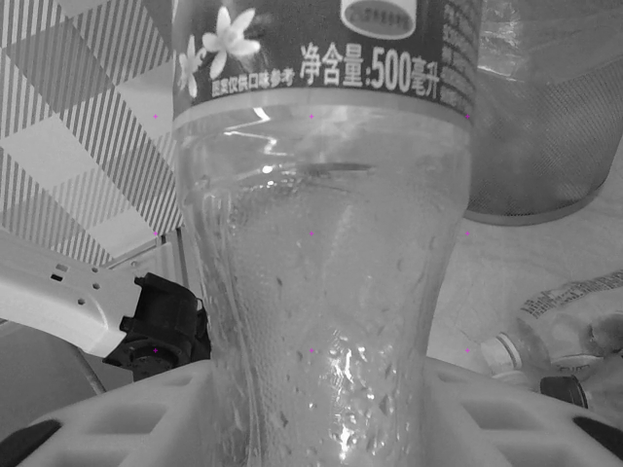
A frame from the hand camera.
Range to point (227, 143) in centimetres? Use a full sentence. Seen from the camera, point (227, 143) lies at a depth of 6.6 centimeters.
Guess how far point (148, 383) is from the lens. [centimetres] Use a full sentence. Relative to the camera, point (148, 383) sits at a depth of 7.6 centimeters.
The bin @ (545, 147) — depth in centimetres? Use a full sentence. The picture puts the bin @ (545, 147) at a depth of 37.2 centimeters.
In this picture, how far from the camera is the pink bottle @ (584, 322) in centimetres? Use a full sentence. As far as I can tell, the pink bottle @ (584, 322) is 29.8 centimeters from the camera.
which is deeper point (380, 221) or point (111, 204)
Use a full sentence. Measured from the camera, the farther of point (380, 221) and point (111, 204) is point (111, 204).
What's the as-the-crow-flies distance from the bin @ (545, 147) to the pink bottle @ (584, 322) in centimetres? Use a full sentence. The direct distance between the bin @ (545, 147) and the pink bottle @ (584, 322) works out to 17.3 centimeters.
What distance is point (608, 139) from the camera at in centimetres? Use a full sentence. Point (608, 139) is at a depth of 38.2 centimeters.
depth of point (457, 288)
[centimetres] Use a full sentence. The depth at point (457, 288) is 42.4 centimeters.
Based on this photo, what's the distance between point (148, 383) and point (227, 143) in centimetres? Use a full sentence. distance from point (148, 383) to point (227, 143) is roughly 5.0 centimeters
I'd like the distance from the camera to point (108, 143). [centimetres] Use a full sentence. The camera is separated from point (108, 143) by 55.6 centimeters.
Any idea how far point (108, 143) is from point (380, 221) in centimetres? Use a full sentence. A straight line from point (108, 143) to point (380, 221) would be 59.3 centimeters long.
